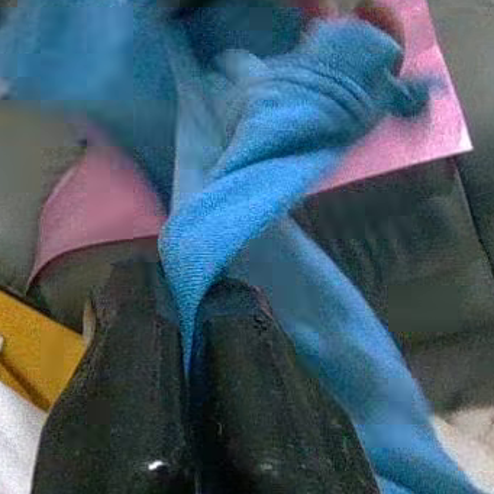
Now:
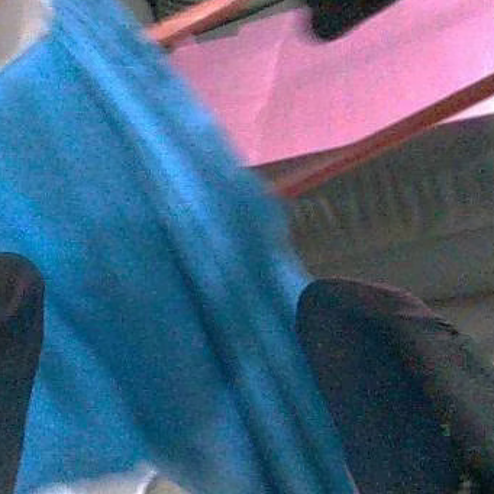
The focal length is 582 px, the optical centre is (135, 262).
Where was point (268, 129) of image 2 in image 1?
hidden
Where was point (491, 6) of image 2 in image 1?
[417, 48]
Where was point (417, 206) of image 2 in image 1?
[365, 257]
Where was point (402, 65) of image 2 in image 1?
hidden
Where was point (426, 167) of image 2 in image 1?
[367, 218]
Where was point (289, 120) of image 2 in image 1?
hidden
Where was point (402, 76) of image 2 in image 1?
hidden
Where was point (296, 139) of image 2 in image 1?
hidden
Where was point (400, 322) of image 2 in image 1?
on the gripper
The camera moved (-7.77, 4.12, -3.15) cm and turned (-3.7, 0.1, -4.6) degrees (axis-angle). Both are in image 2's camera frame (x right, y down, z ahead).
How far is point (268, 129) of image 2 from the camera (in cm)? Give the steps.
Same point in image 1: hidden, so can't triangulate
Estimated depth ≈ 77.3 cm
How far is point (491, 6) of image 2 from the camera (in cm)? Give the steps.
Same point in image 1: (417, 48)
Lens distortion: too large to triangulate
Estimated depth ≈ 68.3 cm
